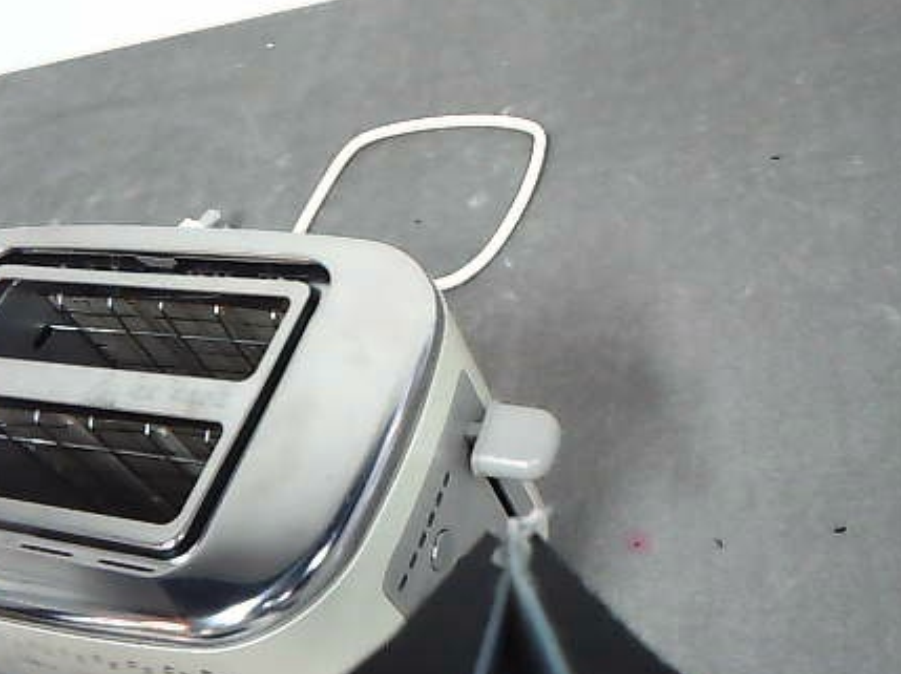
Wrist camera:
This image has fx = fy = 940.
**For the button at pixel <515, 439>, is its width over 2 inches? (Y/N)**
N

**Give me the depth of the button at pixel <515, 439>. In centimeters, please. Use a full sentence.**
The estimated depth of the button at pixel <515, 439> from the camera is 32.4 centimeters.

